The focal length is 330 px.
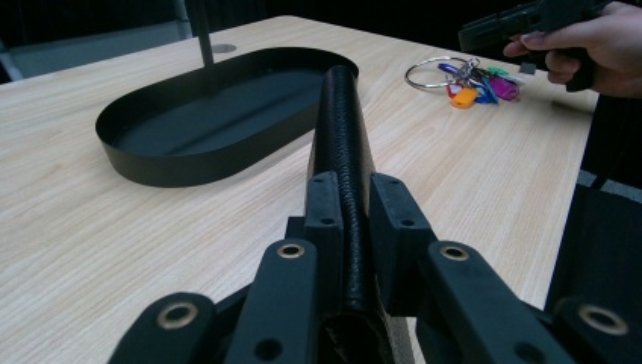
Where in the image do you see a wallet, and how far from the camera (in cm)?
(344, 128), 17.1 cm

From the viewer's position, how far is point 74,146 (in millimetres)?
308

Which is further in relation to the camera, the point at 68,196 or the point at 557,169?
the point at 557,169

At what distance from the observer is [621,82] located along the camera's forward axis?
1.088 feet

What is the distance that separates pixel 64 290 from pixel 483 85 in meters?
0.458

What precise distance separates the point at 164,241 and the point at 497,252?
0.227 m

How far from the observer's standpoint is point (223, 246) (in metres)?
0.221

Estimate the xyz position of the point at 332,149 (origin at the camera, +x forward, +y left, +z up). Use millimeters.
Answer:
(159, -5, 16)

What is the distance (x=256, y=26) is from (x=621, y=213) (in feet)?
2.093

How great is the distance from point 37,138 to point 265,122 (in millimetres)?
221

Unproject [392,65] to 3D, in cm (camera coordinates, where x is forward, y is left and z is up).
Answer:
(49.8, -10.9, 17.7)

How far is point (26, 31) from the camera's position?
1.415 m

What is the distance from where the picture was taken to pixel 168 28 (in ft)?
5.562

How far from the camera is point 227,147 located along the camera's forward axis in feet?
0.871

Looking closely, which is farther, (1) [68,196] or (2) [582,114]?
(2) [582,114]

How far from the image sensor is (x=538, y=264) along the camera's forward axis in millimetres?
217

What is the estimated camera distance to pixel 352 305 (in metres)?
0.082

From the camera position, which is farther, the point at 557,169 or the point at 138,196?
the point at 557,169
